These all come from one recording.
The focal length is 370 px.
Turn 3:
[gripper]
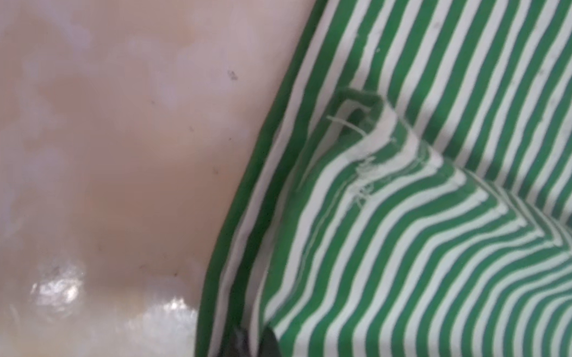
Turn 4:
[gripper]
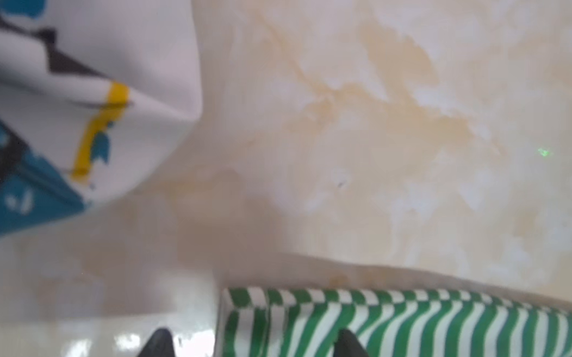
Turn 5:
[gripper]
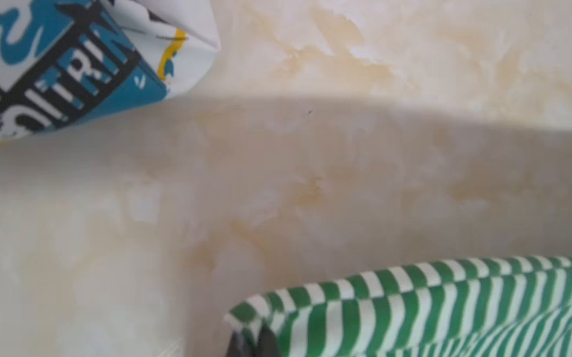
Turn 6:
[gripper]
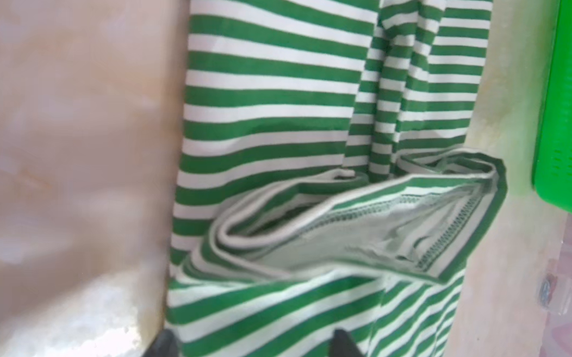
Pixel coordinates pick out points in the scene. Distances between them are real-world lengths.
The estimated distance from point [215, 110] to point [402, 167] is 9.7 centimetres.
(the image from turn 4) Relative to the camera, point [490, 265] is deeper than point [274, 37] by 4.1 centimetres.
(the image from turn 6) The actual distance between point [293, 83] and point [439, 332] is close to 20.6 centimetres.
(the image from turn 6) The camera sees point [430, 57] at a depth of 18.5 centimetres.
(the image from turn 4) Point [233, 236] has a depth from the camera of 10.9 centimetres.
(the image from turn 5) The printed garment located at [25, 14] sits 8.2 centimetres from the camera.
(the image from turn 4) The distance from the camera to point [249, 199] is 10.7 centimetres.
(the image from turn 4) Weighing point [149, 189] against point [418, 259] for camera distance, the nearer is point [149, 189].
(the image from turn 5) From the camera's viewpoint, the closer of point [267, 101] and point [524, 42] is point [267, 101].
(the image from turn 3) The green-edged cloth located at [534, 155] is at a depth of 13.2 centimetres.
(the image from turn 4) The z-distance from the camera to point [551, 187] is 13.7 centimetres.
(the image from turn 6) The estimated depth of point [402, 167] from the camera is 16.8 centimetres.
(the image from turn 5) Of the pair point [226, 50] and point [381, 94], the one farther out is point [381, 94].
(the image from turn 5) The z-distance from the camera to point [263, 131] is 16.2 centimetres.
